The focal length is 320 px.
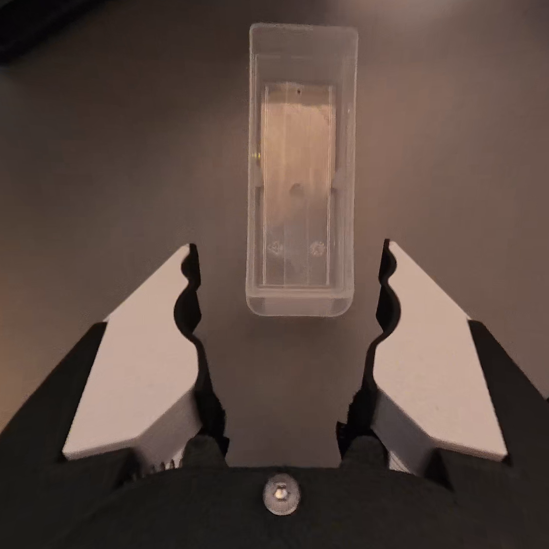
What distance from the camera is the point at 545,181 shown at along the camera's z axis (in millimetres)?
198

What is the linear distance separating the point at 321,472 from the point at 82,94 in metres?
0.24

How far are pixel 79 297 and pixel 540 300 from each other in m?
0.29

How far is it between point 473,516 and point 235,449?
18.1 cm

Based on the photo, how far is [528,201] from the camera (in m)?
0.20

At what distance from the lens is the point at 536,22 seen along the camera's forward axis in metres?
0.20

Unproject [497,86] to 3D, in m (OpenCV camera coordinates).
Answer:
(0.147, -0.123, 0.198)

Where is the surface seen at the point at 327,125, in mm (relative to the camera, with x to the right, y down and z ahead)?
(35, -95, 201)

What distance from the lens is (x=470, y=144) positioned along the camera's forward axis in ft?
0.65

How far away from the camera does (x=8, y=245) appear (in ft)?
0.67

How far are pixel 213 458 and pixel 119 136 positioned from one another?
20.5cm

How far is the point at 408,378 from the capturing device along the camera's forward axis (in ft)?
0.23

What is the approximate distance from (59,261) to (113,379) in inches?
6.41

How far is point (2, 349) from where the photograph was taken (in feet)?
0.68

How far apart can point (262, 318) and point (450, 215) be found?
5.42 inches

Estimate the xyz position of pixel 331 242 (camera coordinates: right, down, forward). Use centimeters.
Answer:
(3.8, -2.1, 20.1)

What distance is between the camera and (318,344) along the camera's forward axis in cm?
20.2

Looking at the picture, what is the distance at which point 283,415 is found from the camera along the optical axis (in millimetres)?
203
